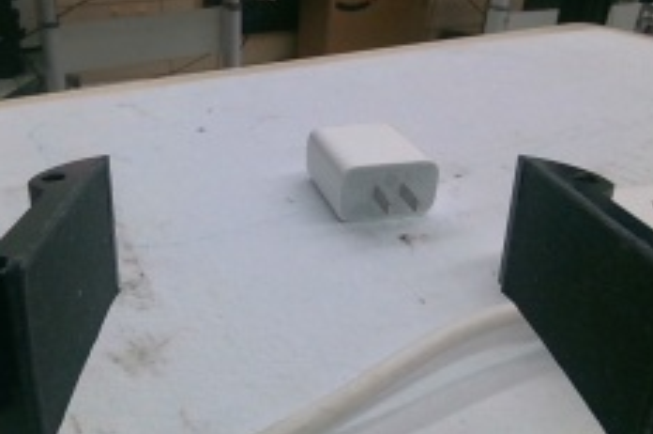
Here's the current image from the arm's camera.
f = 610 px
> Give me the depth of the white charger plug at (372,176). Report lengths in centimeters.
approx. 26.5 cm
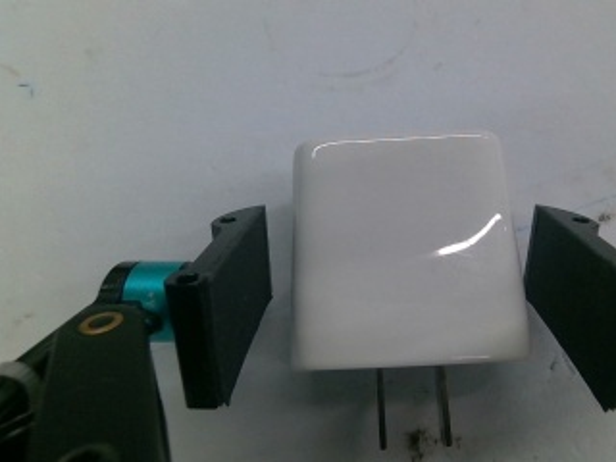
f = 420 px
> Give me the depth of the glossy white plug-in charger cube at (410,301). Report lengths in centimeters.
approx. 8.1 cm
